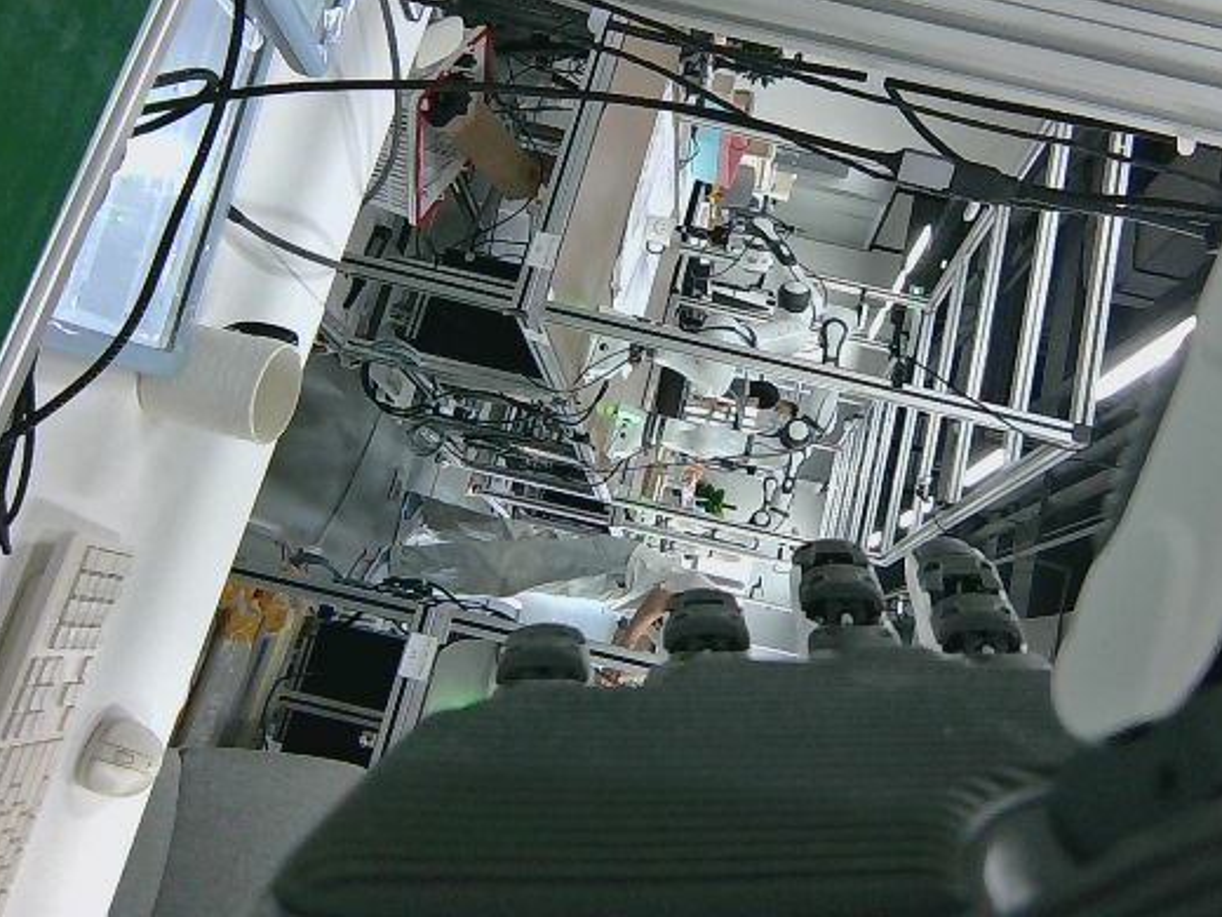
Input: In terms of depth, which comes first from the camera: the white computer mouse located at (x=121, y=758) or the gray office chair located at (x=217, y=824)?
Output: The white computer mouse
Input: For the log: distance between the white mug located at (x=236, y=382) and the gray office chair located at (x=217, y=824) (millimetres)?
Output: 766 mm
